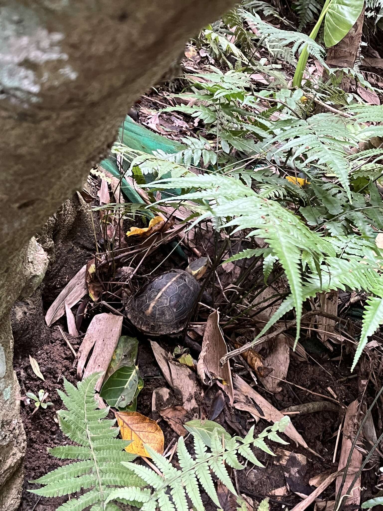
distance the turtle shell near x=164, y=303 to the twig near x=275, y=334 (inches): 9
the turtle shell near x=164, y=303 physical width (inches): 5
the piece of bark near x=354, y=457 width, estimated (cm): 4
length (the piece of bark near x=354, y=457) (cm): 19
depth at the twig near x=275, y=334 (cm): 83
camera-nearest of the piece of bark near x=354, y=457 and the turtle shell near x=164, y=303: piece of bark
